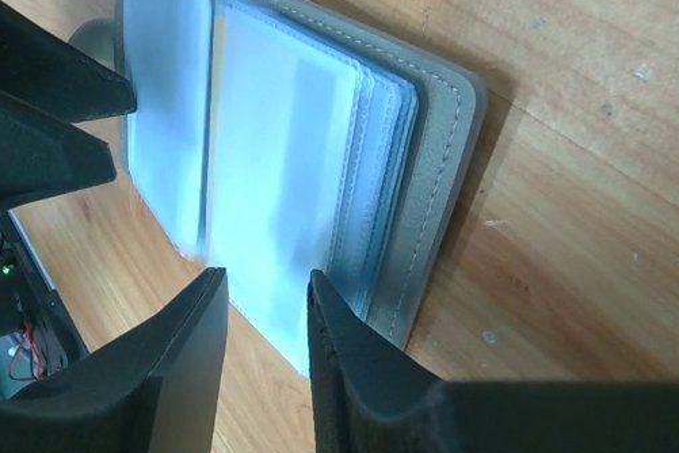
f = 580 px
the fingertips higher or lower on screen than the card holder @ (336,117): Lower.
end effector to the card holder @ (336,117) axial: 1.9cm.
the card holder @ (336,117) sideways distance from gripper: Right: 1.7cm.
